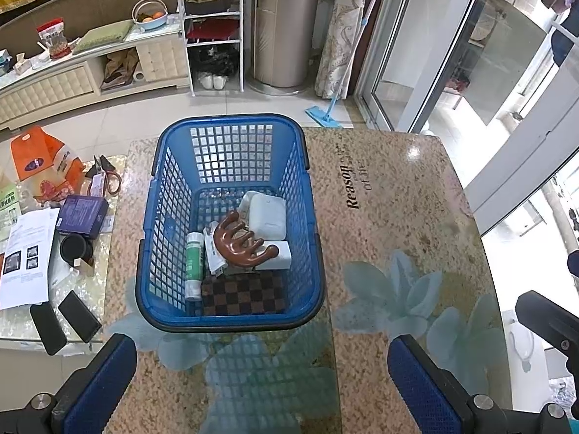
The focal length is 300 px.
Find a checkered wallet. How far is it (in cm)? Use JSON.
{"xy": [246, 293], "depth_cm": 37.4}
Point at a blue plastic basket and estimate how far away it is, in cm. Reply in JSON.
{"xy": [174, 170], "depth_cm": 37.5}
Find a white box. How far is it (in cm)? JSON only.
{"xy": [267, 218], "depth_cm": 39.2}
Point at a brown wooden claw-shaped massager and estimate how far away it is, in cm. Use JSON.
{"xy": [241, 241], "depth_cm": 37.7}
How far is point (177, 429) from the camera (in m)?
0.326
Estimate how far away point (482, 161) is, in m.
1.515
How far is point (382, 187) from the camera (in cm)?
48.0
